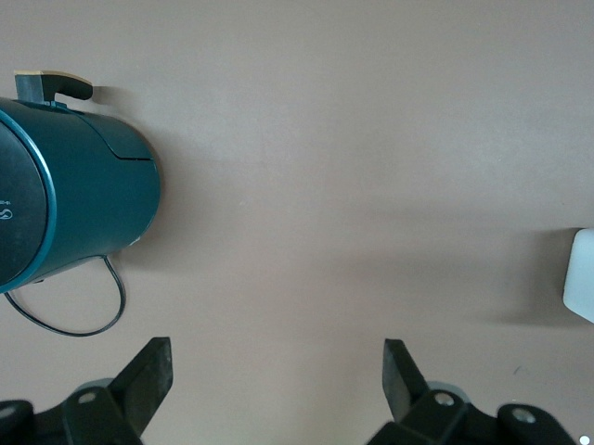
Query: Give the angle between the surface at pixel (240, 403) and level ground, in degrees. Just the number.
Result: 0
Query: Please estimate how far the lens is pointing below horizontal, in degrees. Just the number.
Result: 81
